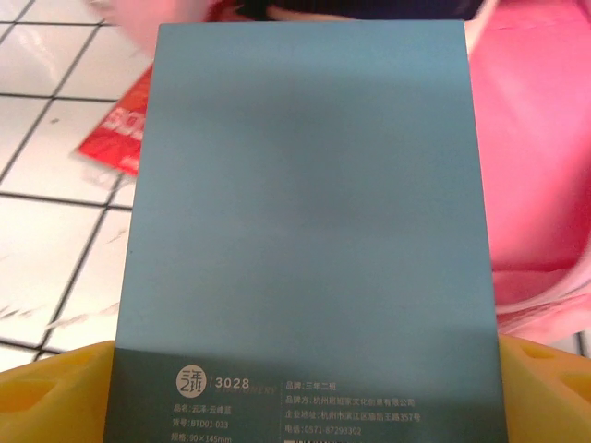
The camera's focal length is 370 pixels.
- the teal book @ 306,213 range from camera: 94 millimeters
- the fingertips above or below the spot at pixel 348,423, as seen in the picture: above
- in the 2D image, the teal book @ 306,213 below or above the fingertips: above
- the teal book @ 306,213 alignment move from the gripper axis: 1 millimeter to the right / 33 millimeters up
